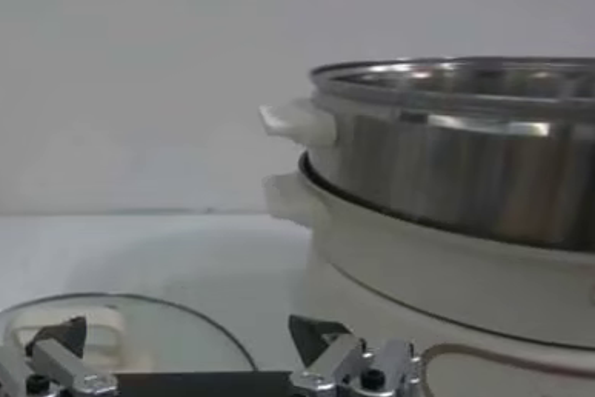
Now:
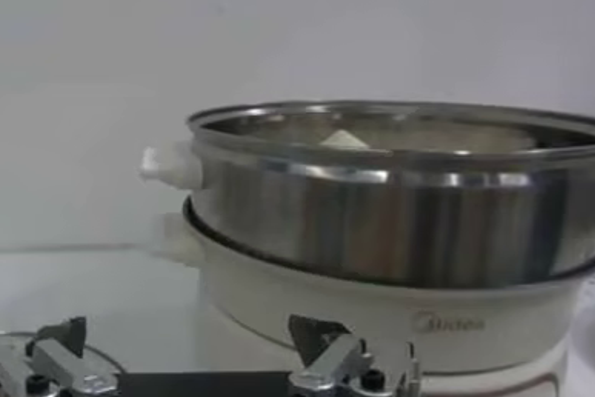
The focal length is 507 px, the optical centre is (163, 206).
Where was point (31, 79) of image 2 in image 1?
[117, 39]
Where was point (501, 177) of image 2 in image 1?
out of view
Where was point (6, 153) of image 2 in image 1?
[90, 114]
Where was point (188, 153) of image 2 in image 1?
[314, 108]
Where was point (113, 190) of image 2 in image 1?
[195, 152]
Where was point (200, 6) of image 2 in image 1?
out of view
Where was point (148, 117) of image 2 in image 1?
[234, 78]
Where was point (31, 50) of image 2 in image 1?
[117, 8]
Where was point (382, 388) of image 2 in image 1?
on the gripper
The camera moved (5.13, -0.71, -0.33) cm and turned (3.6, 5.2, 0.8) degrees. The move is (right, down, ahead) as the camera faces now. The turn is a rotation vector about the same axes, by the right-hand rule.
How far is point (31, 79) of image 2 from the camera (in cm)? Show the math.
In image 1: (117, 39)
Lens distortion: small
Without the rotation = (117, 39) rotated by (-3.6, -5.2, -0.8) degrees = (69, 73)
Shift in x = 69 − 31 = 38 px
Pixels from centre = 69 − 163 = -94 px
Depth = (focal length × move right − pixels from centre × move ahead) / shift = (507 × 5.13 − (-94) × (-0.33)) / 38 = (2600.91 − 31.02) / 38 = 2569.89 / 38 = 67.6 cm
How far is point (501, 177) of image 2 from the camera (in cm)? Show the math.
In image 1: out of view, so can't triangulate
Depth by eye ≈ 24.5 cm
